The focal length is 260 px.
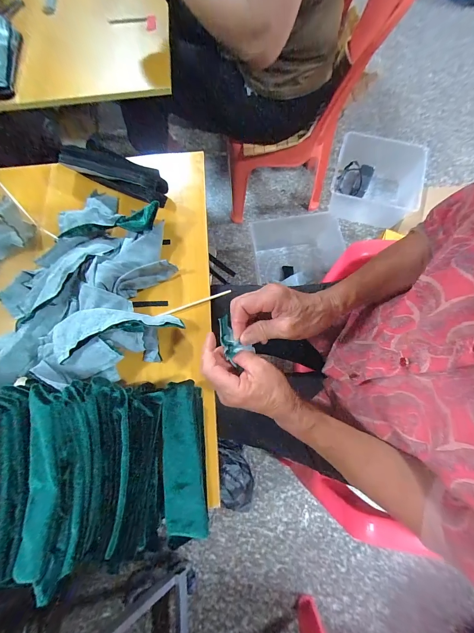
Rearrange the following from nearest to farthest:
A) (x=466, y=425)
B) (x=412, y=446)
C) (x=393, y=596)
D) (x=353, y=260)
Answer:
(x=466, y=425) < (x=412, y=446) < (x=353, y=260) < (x=393, y=596)

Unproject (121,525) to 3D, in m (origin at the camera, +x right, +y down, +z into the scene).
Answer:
(-0.128, 0.231, 0.291)

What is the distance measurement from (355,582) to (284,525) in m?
0.218

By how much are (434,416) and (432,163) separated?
129.5cm

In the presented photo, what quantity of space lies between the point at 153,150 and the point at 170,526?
1209 millimetres

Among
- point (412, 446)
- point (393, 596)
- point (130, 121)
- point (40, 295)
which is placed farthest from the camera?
point (130, 121)

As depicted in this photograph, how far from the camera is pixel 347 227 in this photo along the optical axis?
102.3 cm

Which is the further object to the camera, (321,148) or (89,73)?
(321,148)

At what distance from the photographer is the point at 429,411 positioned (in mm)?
274

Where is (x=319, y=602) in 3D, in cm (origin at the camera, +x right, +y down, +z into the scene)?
(21.3, 74.0, 68.2)

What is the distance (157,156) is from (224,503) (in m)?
0.868

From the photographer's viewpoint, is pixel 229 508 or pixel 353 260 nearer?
pixel 353 260

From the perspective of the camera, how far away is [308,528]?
0.737 m

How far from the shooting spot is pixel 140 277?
16.07 inches

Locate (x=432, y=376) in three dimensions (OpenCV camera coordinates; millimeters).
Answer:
(209, 64, 281)

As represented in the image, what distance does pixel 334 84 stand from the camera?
655mm

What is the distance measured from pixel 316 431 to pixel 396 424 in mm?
90

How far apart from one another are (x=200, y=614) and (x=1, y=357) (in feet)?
2.694

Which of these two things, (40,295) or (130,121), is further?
(130,121)

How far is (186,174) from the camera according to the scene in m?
0.504

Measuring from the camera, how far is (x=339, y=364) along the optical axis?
0.376 metres

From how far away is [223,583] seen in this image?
0.708 meters

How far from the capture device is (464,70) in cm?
131.8
